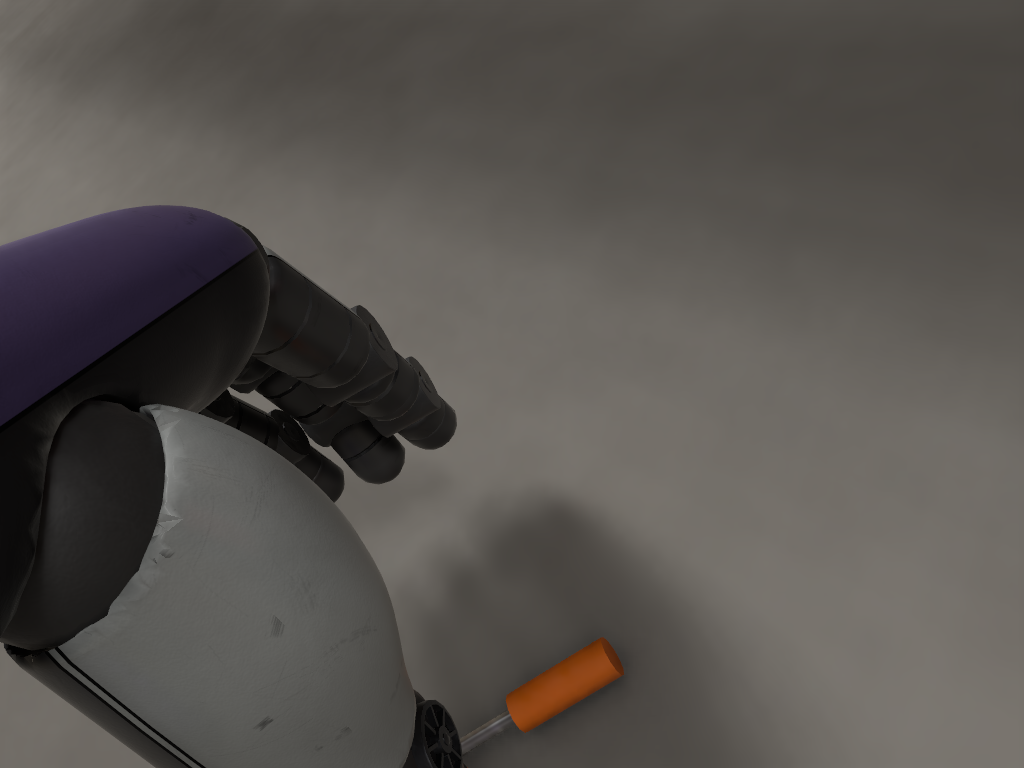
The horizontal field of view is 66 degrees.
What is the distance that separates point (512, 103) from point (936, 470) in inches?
16.40

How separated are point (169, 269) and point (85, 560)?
0.217 feet

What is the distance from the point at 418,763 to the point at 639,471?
0.828 ft

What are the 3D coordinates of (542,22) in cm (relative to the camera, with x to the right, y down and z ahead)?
(2.5, -29.5, 64.5)

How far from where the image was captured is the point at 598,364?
0.437 m

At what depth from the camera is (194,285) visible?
0.531 ft

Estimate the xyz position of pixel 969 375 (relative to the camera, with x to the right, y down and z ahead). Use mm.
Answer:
(195, -4, 336)

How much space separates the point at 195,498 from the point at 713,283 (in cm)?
35.1

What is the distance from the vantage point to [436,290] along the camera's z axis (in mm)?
538

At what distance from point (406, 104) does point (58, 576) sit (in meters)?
0.636

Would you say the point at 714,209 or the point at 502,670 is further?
the point at 714,209

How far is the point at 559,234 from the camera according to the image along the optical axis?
0.506 meters

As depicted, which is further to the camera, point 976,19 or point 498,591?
point 976,19

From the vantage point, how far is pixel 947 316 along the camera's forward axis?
0.354 m

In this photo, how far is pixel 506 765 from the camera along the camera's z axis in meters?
0.348

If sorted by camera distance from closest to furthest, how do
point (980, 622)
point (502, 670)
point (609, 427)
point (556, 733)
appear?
point (980, 622) < point (556, 733) < point (502, 670) < point (609, 427)

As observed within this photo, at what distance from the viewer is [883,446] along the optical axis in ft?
1.111

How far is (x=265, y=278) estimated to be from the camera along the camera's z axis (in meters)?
0.196

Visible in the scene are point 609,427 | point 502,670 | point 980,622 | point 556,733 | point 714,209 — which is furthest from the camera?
point 714,209

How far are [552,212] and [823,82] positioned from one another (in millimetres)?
178

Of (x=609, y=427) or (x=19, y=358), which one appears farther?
(x=609, y=427)

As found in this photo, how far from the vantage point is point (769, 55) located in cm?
49.5

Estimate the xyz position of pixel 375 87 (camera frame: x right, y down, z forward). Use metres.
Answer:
(-0.126, -0.274, 0.729)
